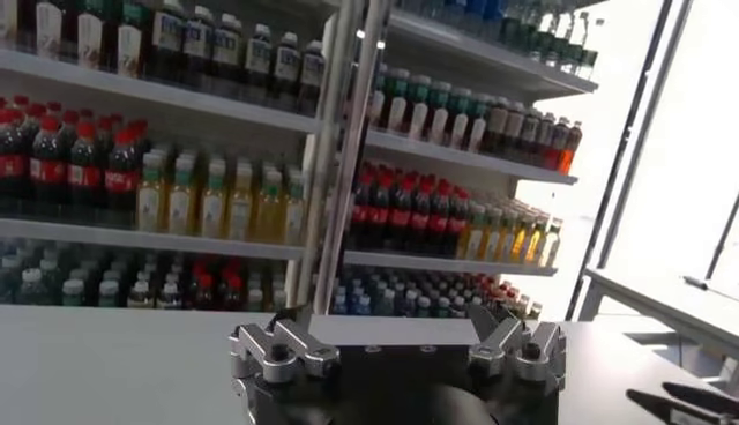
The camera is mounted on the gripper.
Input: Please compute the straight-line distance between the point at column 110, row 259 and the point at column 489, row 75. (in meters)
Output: around 1.393 m
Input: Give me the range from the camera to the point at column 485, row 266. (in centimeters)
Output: around 130.4 cm
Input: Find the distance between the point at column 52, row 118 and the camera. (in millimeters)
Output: around 873 mm
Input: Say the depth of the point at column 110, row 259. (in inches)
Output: around 42.9 in
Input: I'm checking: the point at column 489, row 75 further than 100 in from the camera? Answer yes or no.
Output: no
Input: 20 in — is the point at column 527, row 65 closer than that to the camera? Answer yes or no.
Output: no
